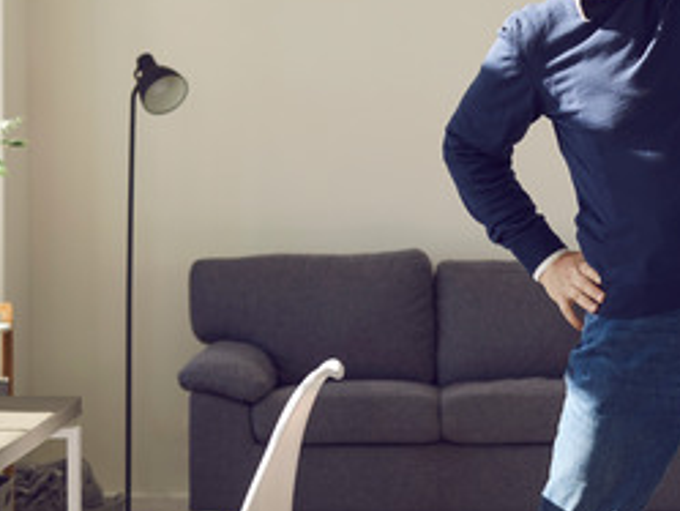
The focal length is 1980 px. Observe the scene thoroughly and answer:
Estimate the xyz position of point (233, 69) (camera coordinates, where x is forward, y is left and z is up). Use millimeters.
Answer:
(6922, 364, 642)

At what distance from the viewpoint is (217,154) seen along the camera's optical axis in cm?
692

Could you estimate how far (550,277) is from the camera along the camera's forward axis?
315cm

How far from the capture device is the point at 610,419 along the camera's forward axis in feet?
9.95

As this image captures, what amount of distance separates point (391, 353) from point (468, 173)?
10.7 ft

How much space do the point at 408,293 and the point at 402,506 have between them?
0.81 meters

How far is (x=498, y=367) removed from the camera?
6.46 m

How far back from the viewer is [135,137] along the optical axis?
6895 millimetres

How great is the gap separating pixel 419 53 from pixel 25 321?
163 centimetres

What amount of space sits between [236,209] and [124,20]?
755 millimetres

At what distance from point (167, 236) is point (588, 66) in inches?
158

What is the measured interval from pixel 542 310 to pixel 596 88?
3.47 meters

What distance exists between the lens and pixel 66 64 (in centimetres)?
696

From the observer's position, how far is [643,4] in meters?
3.00

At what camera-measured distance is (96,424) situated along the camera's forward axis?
697cm

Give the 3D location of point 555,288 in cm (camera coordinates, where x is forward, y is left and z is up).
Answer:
(315, -35, -5)

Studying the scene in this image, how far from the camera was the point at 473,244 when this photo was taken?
686 cm

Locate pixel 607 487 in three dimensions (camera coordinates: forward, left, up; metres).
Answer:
(3.03, -0.41, -0.36)
